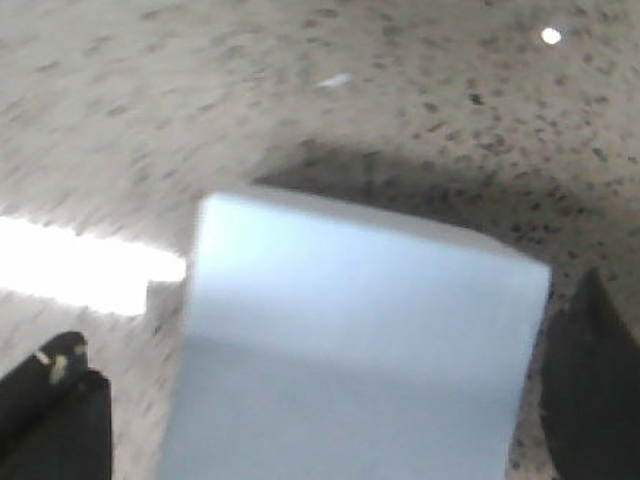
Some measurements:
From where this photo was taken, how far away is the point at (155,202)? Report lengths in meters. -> About 0.177 m
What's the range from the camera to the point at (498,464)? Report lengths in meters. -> About 0.124 m
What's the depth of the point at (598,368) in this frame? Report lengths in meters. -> About 0.099 m
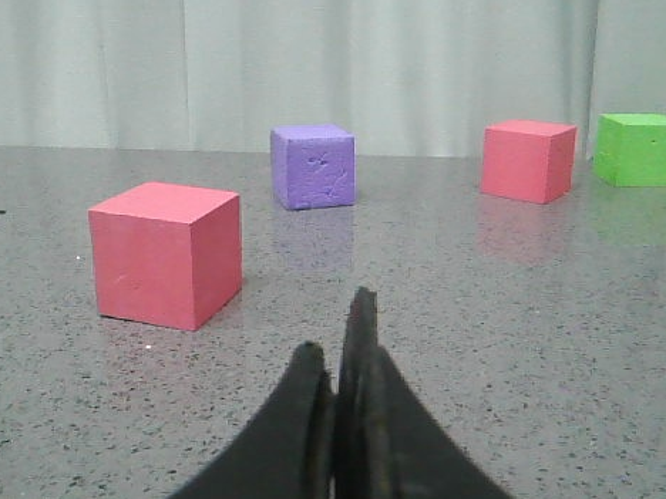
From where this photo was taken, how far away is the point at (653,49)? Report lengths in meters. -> About 0.722 m
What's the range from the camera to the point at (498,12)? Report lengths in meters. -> About 0.725 m
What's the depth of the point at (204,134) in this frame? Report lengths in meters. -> About 0.792 m
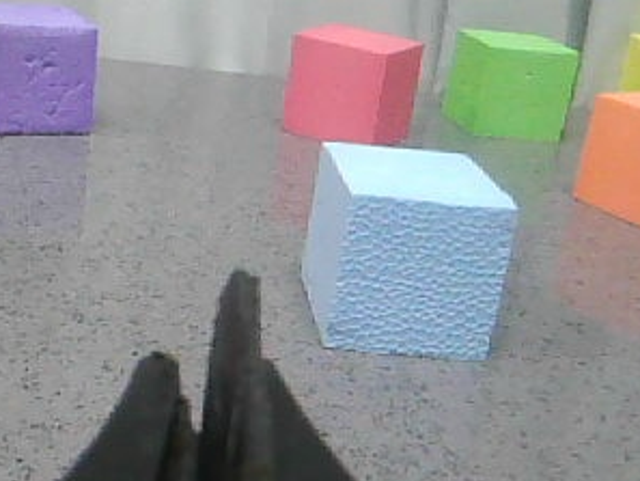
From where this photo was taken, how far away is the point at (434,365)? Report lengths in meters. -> About 0.384 m
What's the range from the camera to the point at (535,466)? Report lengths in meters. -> About 0.333 m
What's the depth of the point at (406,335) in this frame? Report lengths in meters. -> About 0.385 m
